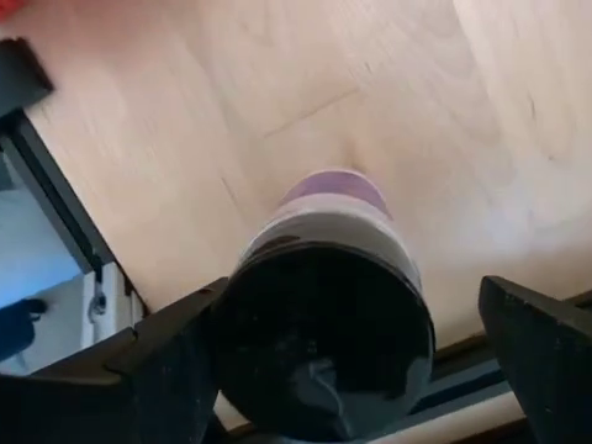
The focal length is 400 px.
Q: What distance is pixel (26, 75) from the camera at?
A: Estimated at 18.0 cm.
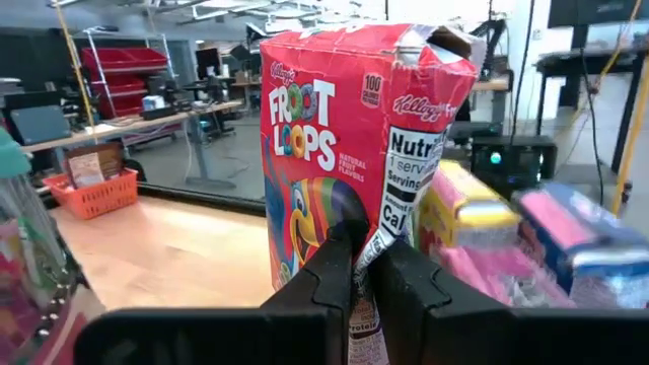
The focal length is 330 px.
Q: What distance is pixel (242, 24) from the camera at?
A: Estimated at 564.8 cm.
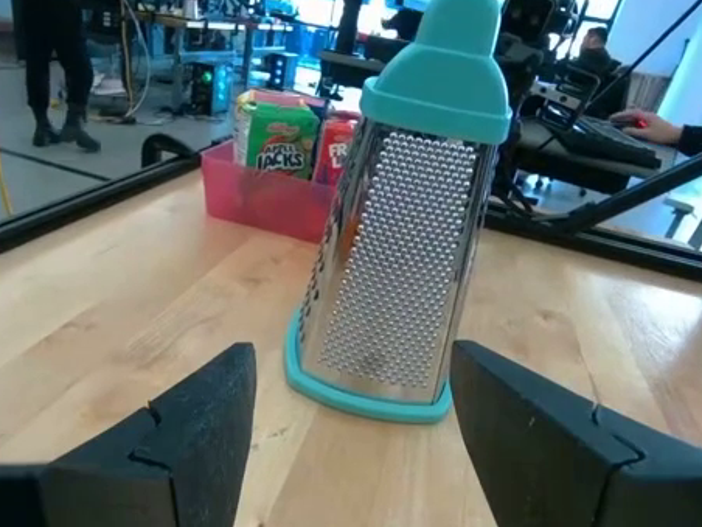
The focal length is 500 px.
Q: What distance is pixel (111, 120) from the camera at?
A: Estimated at 386.0 cm.
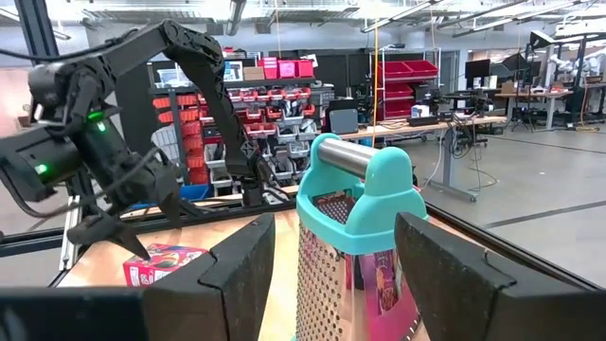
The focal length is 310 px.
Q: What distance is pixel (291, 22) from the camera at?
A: Estimated at 482.5 cm.
